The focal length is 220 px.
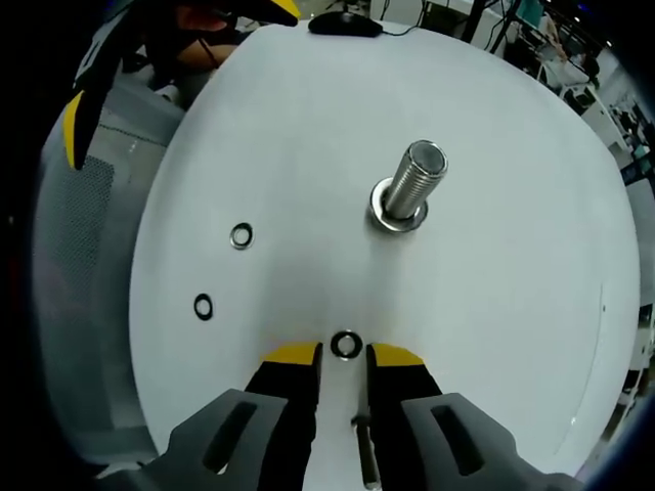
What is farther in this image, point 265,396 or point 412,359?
point 412,359

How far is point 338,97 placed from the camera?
16.3 centimetres

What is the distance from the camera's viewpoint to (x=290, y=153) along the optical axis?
15.1cm

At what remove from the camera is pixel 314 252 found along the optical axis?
0.136m

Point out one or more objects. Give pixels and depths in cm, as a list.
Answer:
- washer (346,345): 12.4 cm
- big bolt (408,190): 9.1 cm
- table (512,307): 12.3 cm

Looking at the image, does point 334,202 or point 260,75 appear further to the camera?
point 260,75

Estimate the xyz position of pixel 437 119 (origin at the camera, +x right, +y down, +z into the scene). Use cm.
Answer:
(9.4, -12.0, 15.7)

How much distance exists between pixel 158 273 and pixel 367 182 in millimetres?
183

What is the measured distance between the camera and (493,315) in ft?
0.404

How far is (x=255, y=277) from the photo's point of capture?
134 mm

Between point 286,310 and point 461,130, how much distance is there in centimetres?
21.1

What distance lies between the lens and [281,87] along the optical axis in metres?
0.170

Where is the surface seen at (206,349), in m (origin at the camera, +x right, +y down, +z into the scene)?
(-0.093, 0.071, 0.124)

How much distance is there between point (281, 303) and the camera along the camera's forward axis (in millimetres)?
130

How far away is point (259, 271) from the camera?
0.134 metres

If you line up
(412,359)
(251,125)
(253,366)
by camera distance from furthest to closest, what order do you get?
(251,125), (253,366), (412,359)

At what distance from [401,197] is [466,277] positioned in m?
0.078

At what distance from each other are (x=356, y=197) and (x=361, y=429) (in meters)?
0.157
